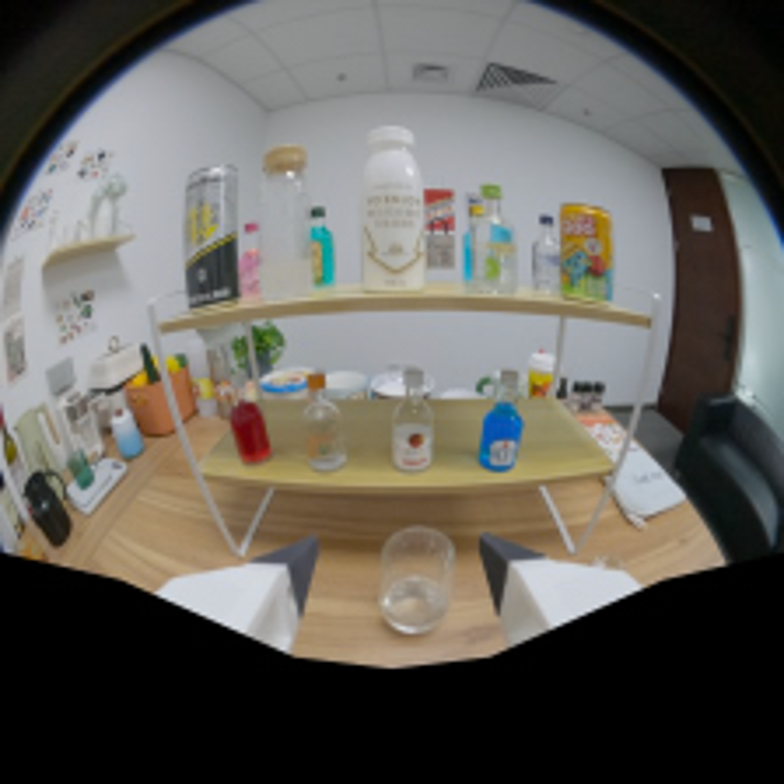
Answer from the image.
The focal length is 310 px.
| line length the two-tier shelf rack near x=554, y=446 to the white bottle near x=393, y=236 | 286 mm |
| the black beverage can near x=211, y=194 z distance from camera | 187 mm |
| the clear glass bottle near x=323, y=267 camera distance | 321 mm |
